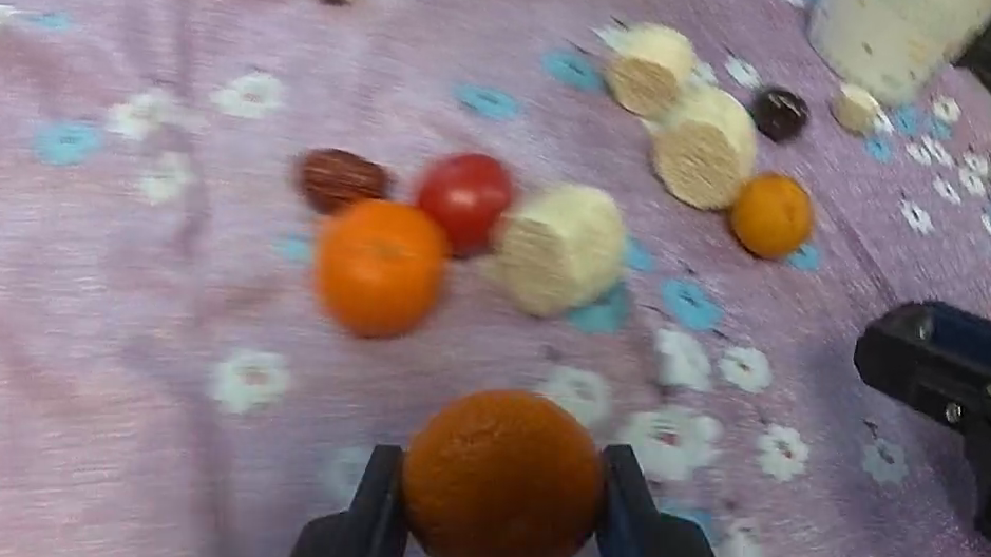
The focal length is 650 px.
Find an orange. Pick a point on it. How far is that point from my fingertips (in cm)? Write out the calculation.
Where the fingertips would meet: at (496, 464), depth ≈ 13.1 cm
Orange: at (499, 475), depth ≈ 10.3 cm
Ahead = object depth - fingertip depth = 10.3 - 13.1 = -2.8 cm
Right of the fingertips ≈ 0.1 cm
Down from the fingertips ≈ -0.6 cm
Distance = √(ahead² + right² + down²) = √((-2.8)² + 0.1² + (-0.6)²) = 2.9 cm
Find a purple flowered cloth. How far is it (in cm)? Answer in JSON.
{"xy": [95, 389], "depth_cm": 14.4}
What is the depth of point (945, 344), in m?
0.16
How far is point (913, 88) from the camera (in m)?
0.31
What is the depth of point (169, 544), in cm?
12.9
